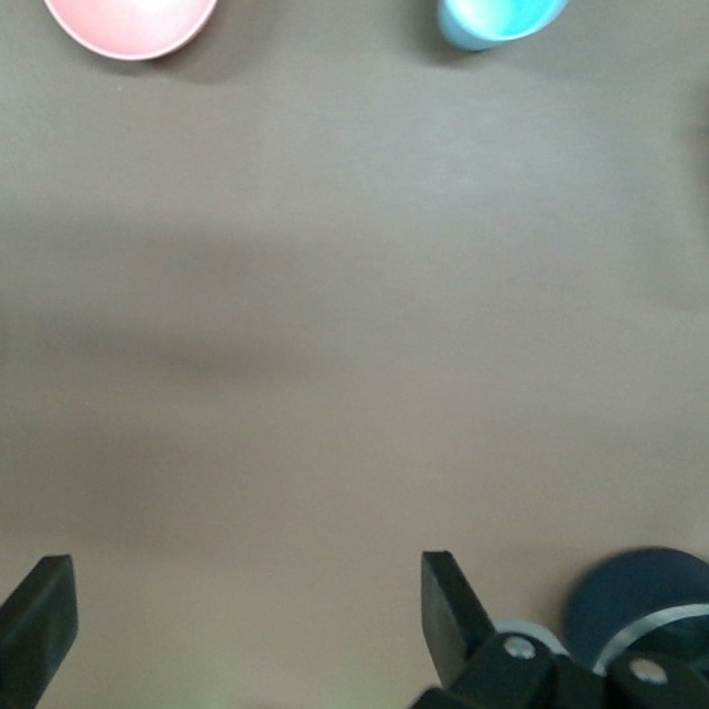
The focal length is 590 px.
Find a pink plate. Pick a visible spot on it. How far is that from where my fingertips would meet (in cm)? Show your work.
Where the fingertips would meet: pixel (250, 560), depth ≈ 16.4 cm
Pink plate: pixel (122, 17), depth ≈ 44.7 cm
Ahead = object depth − fingertip depth = 44.7 − 16.4 = 28.3 cm
Right of the fingertips ≈ -11.7 cm
Down from the fingertips ≈ -31.1 cm
Straight-line distance = √(ahead² + right² + down²) = √(28.3² + (-11.7)² + (-31.1)²) = 43.6 cm
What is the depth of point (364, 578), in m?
0.57
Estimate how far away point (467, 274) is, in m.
0.49
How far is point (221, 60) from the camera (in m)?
0.46
